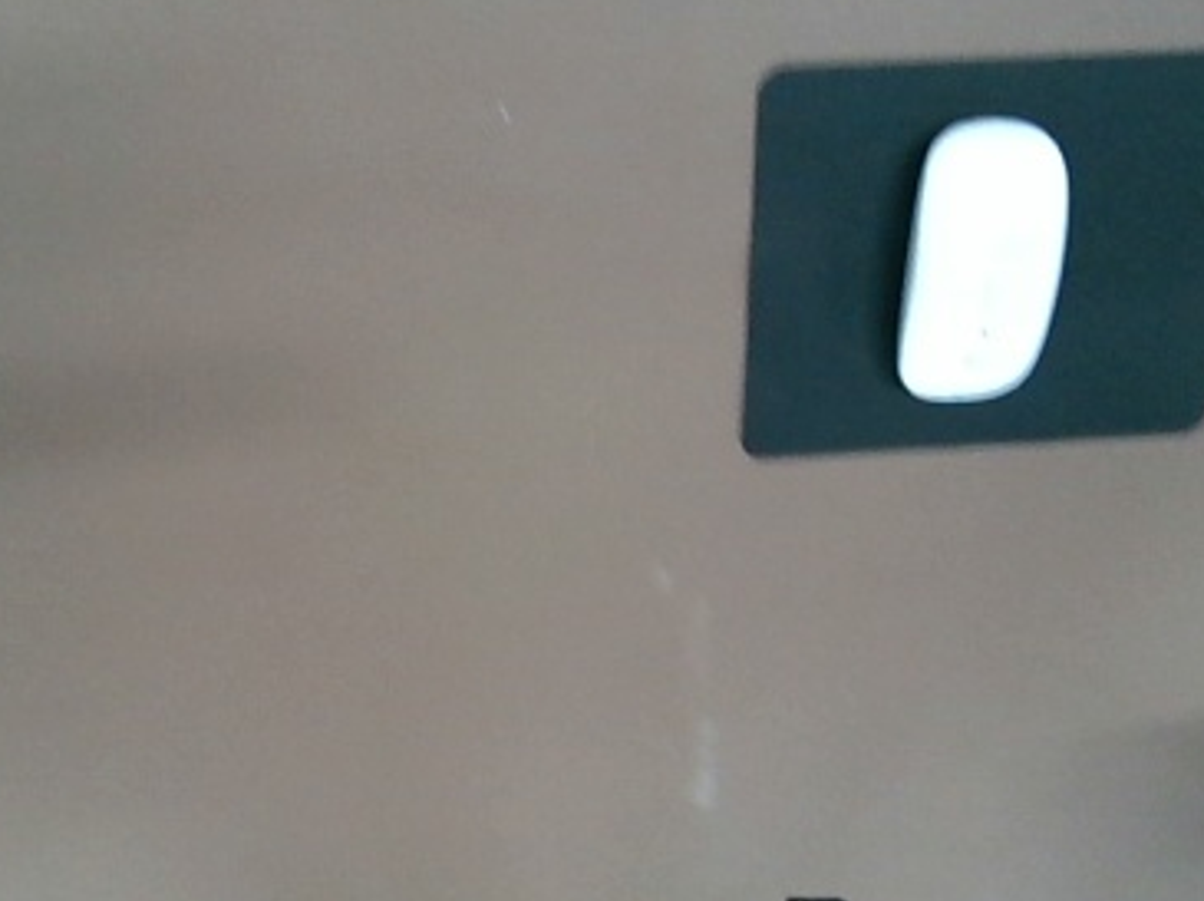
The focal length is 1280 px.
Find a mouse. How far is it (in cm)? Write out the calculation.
Position in the image: (991, 199)
Opposite edges: (966, 399), (1004, 118)
Size in pixels = sqrt((1004 - 966)^2 + (399 - 118)^2) = 284 px
Real size ≈ 11.4 cm
Distance from the camera = focal length * real size / size in pixels = 1280 * 11.4 / 284 = 51.4 cm
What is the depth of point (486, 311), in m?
0.507
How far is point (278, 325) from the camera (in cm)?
50.3
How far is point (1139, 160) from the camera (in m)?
0.502
